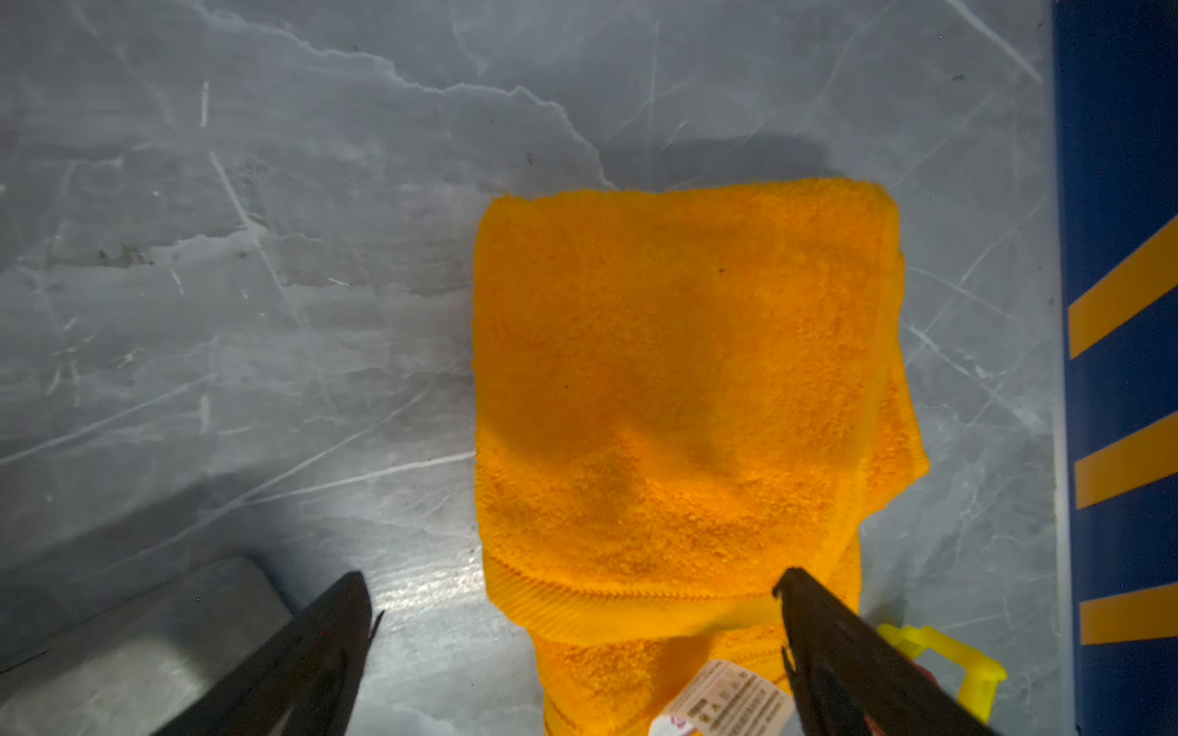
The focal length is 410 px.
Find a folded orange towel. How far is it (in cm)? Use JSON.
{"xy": [683, 383], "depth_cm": 11.6}
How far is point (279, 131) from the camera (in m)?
0.120
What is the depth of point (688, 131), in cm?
13.6
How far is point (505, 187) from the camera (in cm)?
13.0
